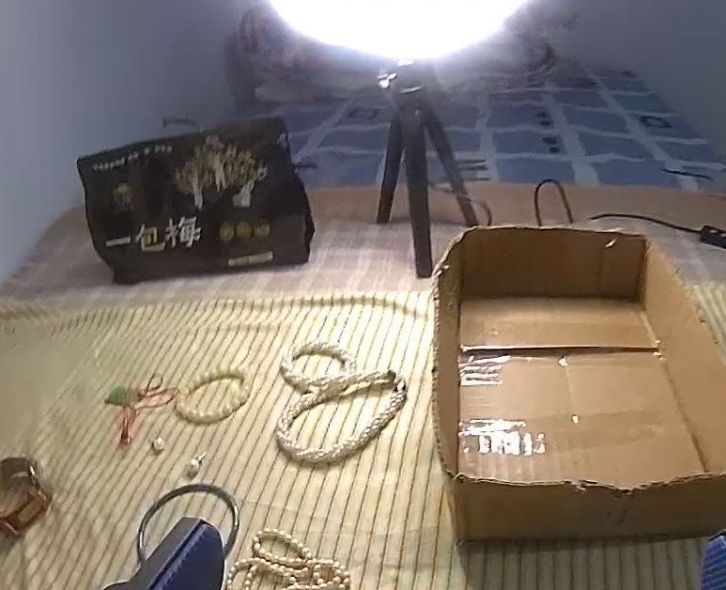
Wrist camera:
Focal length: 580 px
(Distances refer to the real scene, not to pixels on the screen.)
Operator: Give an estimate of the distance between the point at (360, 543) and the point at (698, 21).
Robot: Approximately 179.4 centimetres.
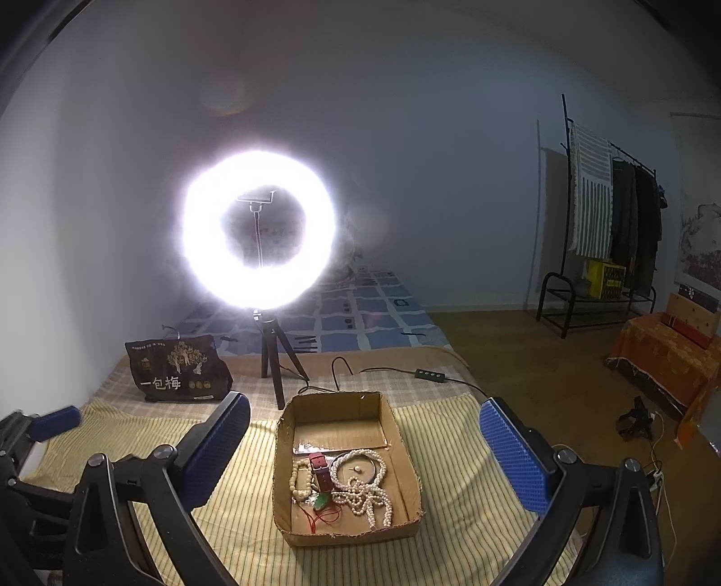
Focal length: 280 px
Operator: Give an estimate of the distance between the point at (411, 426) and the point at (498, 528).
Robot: Approximately 24.6 centimetres.
